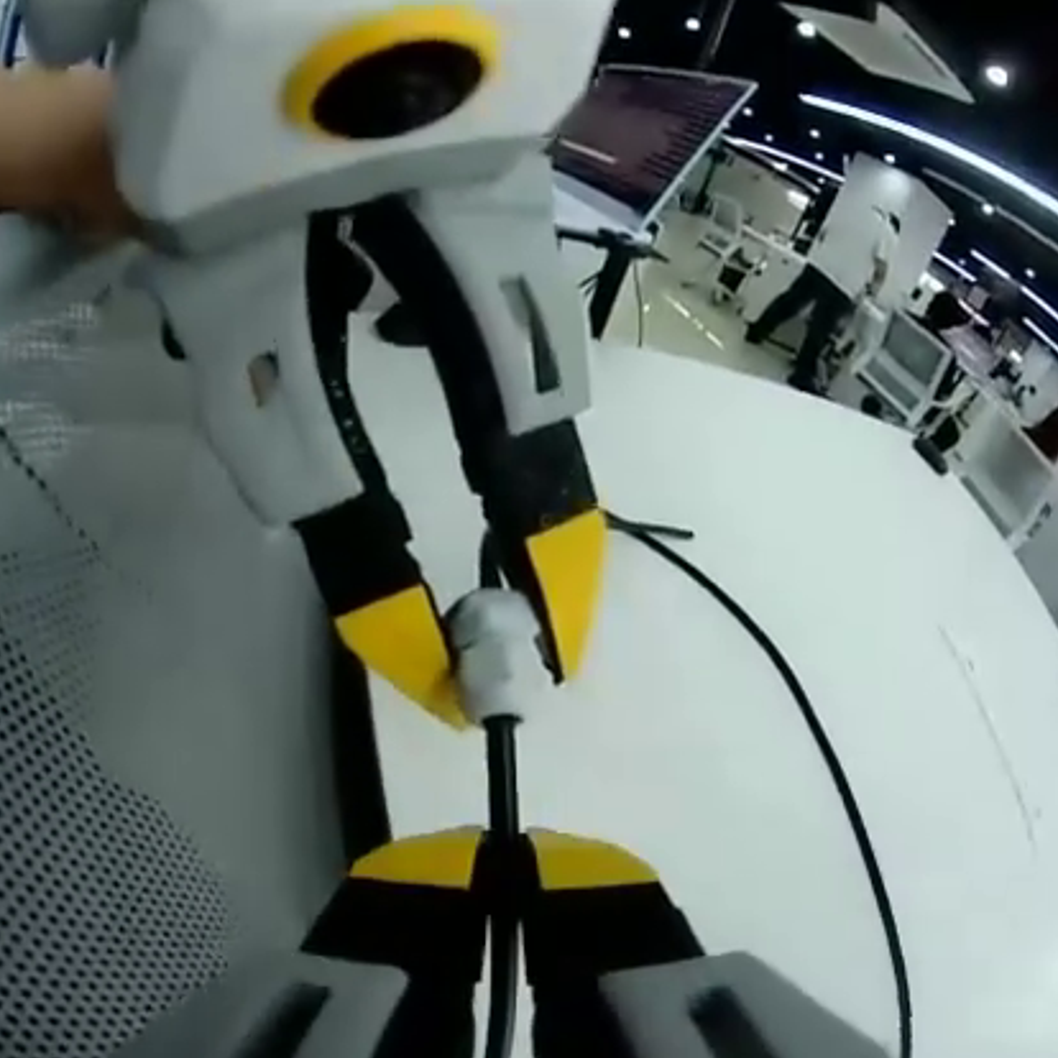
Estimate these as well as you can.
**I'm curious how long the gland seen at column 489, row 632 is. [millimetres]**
28 mm

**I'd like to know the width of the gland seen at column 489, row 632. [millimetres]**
19 mm

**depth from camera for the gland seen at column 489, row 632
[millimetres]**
115 mm

